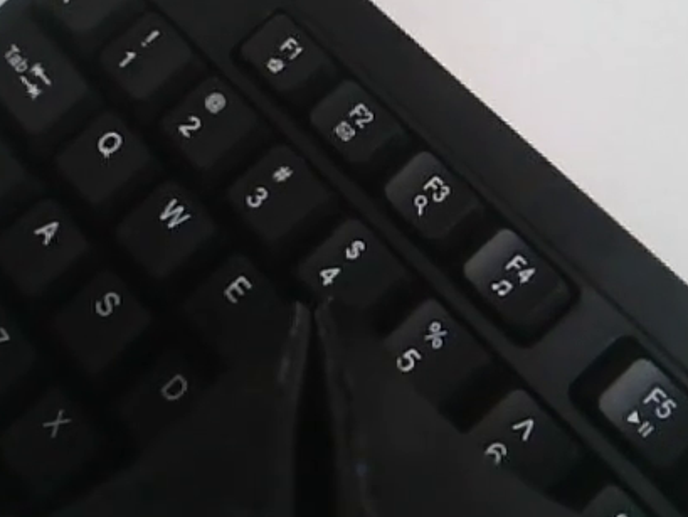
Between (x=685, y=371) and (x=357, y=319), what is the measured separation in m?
0.06

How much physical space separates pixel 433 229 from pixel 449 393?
1.06 inches

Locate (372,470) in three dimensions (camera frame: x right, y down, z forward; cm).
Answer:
(0.2, 1.8, 7.4)

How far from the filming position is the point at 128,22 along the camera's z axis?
15.7 cm

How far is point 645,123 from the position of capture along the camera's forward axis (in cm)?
16.7

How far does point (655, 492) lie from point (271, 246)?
0.232 ft

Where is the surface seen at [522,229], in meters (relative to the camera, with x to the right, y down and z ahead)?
(0.030, -0.005, 0.142)

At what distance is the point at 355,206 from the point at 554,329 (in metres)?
0.04

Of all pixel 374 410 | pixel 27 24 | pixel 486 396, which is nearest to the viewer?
pixel 374 410

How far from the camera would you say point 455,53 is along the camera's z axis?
172mm

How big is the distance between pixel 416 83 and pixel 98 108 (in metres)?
0.06

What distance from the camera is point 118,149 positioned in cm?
15.2

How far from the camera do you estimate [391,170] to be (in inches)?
5.72

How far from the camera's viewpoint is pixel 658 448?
0.438 feet

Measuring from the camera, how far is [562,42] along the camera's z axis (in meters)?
0.17

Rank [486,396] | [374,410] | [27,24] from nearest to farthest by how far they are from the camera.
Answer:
1. [374,410]
2. [486,396]
3. [27,24]

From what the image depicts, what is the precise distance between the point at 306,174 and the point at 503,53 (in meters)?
0.06

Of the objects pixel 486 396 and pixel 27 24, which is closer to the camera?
pixel 486 396

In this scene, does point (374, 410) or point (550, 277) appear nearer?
point (374, 410)

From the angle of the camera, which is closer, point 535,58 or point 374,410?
point 374,410

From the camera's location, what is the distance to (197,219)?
14.8 centimetres

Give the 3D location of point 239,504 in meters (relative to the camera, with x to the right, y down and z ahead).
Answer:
(-0.008, 0.019, 0.066)

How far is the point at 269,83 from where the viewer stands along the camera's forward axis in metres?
0.15
